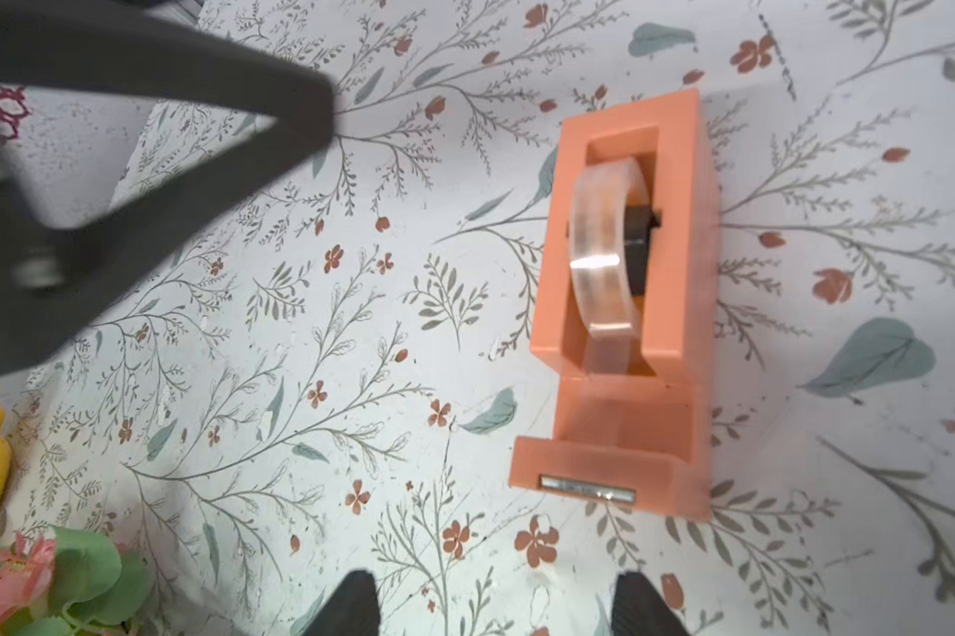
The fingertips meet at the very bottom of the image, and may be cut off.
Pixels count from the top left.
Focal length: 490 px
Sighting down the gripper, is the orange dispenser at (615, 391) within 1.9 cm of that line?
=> No.
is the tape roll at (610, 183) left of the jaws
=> No.
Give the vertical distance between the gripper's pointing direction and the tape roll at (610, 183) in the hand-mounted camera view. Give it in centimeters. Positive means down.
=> -6.1
